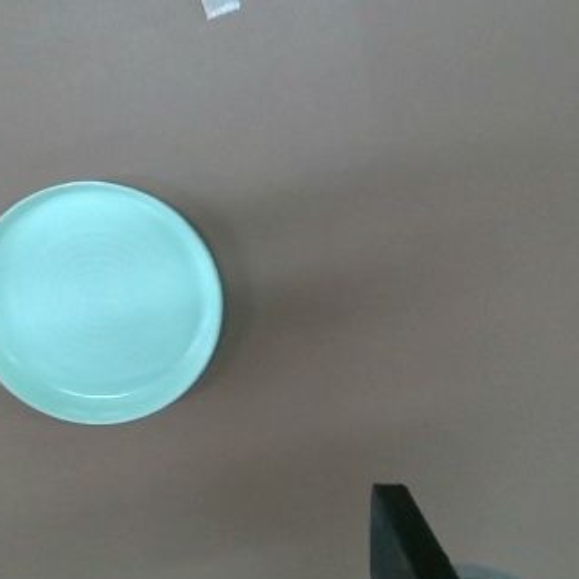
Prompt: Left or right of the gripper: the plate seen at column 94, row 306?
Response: left

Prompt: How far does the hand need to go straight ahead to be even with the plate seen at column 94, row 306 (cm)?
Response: 35.4

